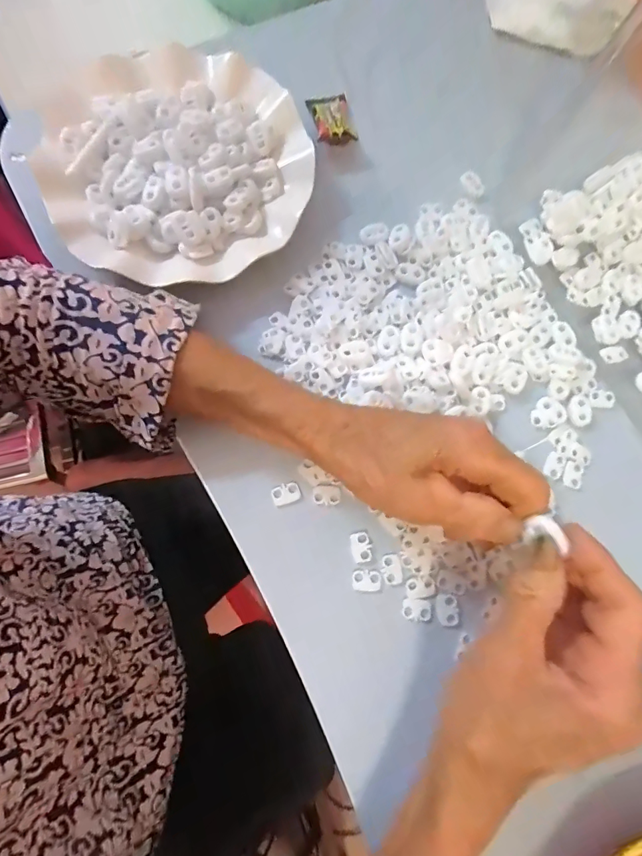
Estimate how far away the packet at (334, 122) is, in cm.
35.2
